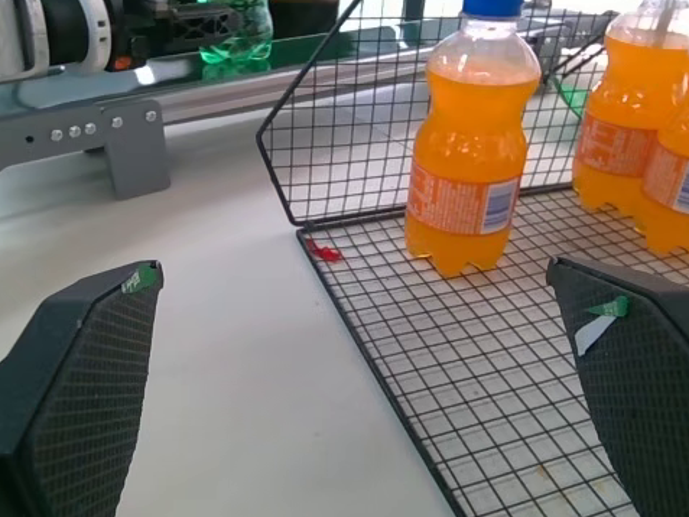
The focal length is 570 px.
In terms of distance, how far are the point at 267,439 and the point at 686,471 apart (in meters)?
0.193

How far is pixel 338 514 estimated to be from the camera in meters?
0.215

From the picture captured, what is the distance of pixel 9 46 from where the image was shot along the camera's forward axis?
0.303 meters

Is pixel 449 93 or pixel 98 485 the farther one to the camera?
pixel 449 93

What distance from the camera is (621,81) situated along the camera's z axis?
1.209 ft

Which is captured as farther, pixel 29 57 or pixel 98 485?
pixel 29 57

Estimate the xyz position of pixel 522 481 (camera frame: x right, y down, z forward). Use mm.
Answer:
(70, 88, 230)

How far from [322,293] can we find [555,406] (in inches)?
5.22

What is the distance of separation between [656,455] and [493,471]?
17.2cm

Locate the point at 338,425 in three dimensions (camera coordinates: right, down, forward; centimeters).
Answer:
(-0.3, 7.2, 24.9)

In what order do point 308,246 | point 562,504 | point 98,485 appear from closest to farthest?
point 98,485 → point 562,504 → point 308,246

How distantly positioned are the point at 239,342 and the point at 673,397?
0.237m

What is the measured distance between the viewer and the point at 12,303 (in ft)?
1.003

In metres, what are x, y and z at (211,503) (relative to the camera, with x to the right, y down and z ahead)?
(-0.051, 0.094, 0.216)

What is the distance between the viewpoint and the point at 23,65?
1.033 feet

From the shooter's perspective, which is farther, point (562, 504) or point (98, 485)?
point (562, 504)

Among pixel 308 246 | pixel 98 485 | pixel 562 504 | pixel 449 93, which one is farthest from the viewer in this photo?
pixel 308 246

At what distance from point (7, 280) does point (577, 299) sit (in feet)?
1.080

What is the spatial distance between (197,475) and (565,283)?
17.9cm

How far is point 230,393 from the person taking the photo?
260 mm

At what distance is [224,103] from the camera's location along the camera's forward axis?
0.428 meters

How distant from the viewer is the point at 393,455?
23.8 centimetres

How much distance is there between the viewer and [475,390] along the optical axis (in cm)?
27.0
